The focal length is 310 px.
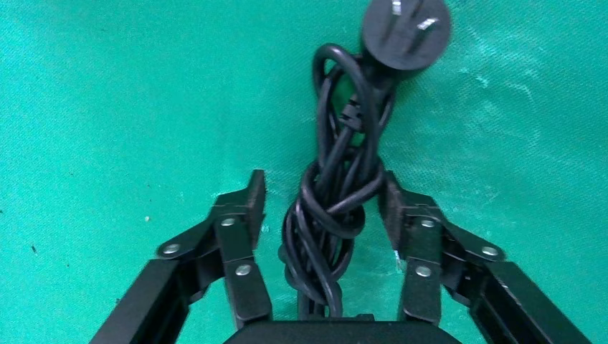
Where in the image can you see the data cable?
(333, 216)

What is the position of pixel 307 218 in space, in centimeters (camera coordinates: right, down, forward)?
(0.4, 2.2, 14.5)

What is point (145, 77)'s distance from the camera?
168 mm

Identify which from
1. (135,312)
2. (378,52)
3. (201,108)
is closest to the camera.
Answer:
(135,312)

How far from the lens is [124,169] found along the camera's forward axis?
0.181m

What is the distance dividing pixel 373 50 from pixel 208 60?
87 mm

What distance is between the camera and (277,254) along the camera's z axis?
182mm

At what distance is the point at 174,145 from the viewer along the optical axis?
174 millimetres

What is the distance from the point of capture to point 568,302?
167 mm

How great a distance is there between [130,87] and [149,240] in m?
0.090

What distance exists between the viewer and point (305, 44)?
0.508 feet

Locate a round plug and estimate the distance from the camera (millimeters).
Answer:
[406,32], 120 millimeters

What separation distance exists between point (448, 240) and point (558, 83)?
0.099 m

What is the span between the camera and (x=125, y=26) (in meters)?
0.163

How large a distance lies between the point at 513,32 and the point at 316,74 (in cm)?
9.2

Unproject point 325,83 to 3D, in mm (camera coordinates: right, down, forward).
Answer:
(12, -41, 142)

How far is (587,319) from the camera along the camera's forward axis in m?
0.168

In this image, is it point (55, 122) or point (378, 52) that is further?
point (55, 122)

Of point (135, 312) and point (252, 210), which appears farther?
point (252, 210)
